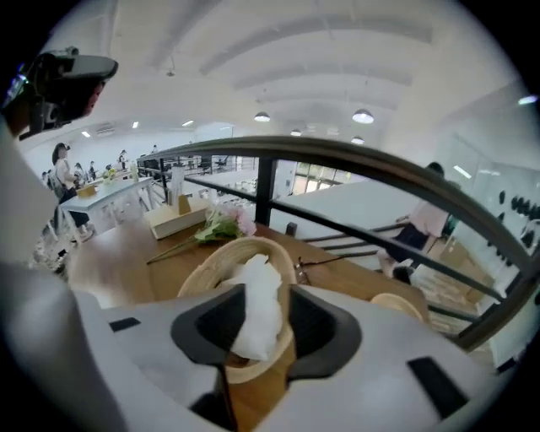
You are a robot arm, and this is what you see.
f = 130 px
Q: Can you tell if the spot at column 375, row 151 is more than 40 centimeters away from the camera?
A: nope
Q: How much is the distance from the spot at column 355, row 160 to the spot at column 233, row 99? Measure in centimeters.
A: Looks like 519.9 centimeters.
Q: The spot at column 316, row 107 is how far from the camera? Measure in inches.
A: It's 155.4 inches away.
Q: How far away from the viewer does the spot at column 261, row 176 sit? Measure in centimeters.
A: The camera is 44.0 centimeters from the spot at column 261, row 176.
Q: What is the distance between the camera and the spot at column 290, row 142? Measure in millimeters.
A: It's about 326 millimeters away.
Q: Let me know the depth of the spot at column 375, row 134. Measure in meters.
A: The depth is 3.718 meters.
